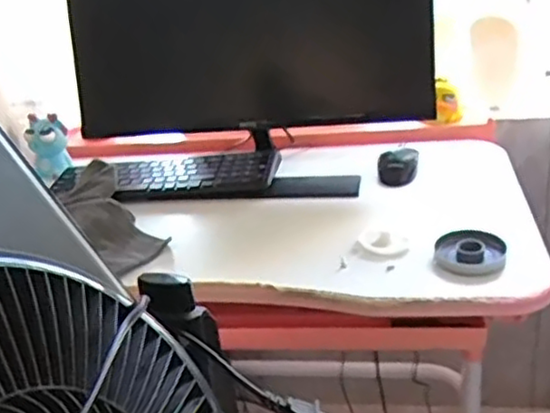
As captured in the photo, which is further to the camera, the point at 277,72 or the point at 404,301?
the point at 277,72

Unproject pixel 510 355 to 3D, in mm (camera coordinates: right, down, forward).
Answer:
(551, 349, 1651)

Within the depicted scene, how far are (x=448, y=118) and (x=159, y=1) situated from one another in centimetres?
52.9

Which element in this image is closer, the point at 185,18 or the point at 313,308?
the point at 313,308

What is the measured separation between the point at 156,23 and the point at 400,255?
2.092 ft

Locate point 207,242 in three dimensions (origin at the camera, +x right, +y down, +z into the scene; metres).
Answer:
(-0.092, 0.049, 0.950)

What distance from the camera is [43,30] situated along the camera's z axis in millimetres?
1150

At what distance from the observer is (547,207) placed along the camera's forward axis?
130.4cm

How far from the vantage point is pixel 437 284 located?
775 mm

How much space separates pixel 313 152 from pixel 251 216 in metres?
0.267

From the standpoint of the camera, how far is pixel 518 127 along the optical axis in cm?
127.3

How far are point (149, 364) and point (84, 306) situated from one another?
0.059 metres

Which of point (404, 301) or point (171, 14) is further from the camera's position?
point (171, 14)

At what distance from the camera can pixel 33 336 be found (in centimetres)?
40.1

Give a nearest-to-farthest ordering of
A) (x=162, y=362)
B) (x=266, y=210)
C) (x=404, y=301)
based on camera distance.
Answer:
(x=162, y=362), (x=404, y=301), (x=266, y=210)

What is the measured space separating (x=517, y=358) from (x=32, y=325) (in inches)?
57.27

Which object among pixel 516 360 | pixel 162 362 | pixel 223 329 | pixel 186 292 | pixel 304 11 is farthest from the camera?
pixel 516 360

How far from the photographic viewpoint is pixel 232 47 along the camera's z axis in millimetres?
1197

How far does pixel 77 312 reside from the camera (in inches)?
16.80

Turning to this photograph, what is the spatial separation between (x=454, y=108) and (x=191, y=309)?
2.475 feet

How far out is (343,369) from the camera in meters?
1.323

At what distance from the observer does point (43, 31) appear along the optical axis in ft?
3.769

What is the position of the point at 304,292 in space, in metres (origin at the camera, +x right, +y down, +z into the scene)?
(0.034, 0.096, 0.785)
